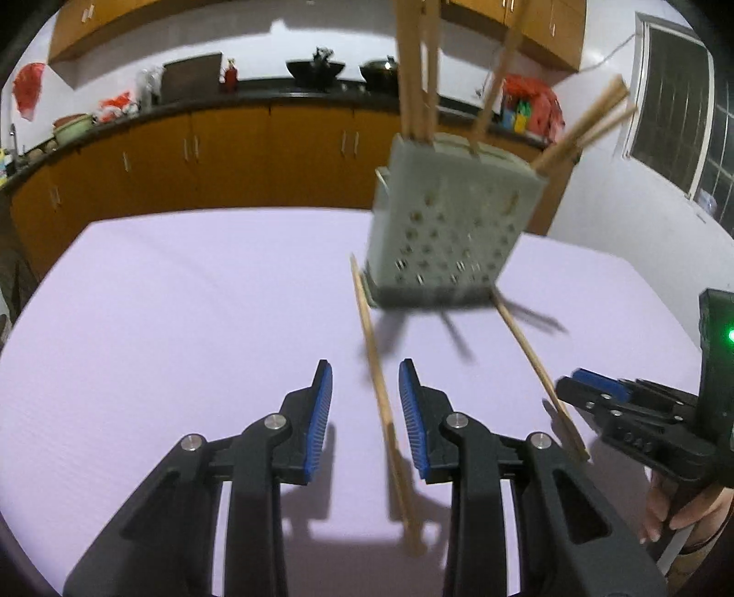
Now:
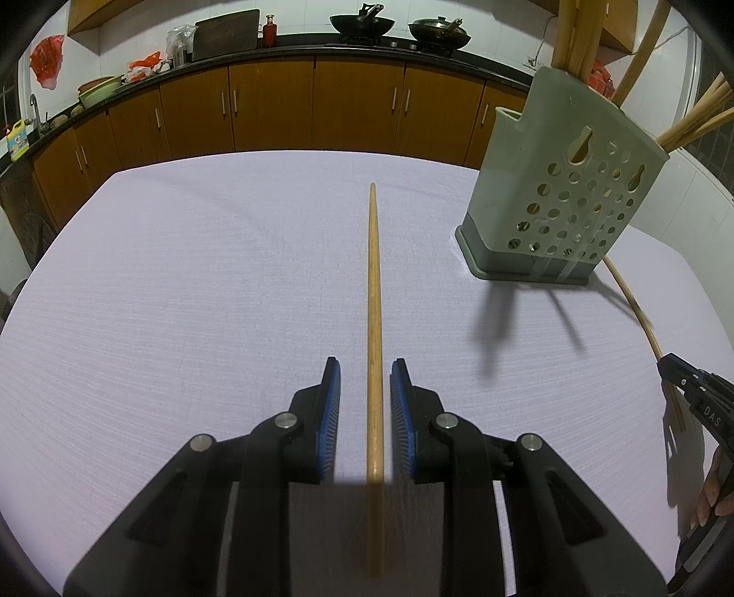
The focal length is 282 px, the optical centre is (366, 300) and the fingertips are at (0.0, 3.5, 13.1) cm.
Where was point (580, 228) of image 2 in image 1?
[460, 259]
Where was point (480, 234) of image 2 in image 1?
[370, 274]
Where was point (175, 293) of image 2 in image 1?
[150, 333]
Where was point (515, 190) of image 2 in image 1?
[387, 238]
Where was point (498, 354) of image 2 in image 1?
[383, 366]
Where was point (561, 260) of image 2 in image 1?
[448, 287]
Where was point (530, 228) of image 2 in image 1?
[409, 265]
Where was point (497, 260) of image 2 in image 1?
[387, 293]
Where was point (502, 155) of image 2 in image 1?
[380, 209]
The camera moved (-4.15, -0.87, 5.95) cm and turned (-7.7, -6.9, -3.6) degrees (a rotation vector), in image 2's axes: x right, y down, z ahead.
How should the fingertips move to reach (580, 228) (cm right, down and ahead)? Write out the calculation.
Same point in image 1: (460, 259)
Lens distortion: too large to triangulate
Depth: about 15.3 cm
Right of the camera: about 15.2 cm
Down from the camera: about -5.0 cm
From the fingertips = (right, down, depth) - fingertips = (15.2, -5.0, 15.3) - (0.0, 3.5, 13.1) = (15.2, -8.5, 2.2) cm
Is that point where the fingertips would close? no
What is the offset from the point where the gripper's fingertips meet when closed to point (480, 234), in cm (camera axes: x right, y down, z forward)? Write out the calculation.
Same point in image 1: (370, 274)
Lens distortion: too large to triangulate
Depth: about 17.9 cm
Right of the camera: about 7.8 cm
Down from the camera: about -4.5 cm
From the fingertips = (right, down, depth) - fingertips = (7.8, -4.5, 17.9) - (0.0, 3.5, 13.1) = (7.8, -8.0, 4.8) cm
Is that point where the fingertips would close? no
